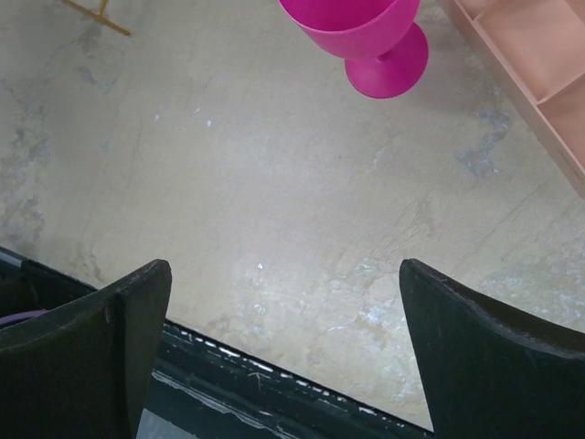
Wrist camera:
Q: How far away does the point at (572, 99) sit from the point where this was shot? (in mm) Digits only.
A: 311
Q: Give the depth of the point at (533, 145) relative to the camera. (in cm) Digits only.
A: 32.6
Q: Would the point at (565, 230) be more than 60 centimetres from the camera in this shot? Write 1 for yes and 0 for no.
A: 0
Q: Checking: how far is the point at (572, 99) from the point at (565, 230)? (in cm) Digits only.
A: 10.3
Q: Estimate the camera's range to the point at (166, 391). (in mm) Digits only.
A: 457
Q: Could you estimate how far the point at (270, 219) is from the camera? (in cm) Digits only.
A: 41.2
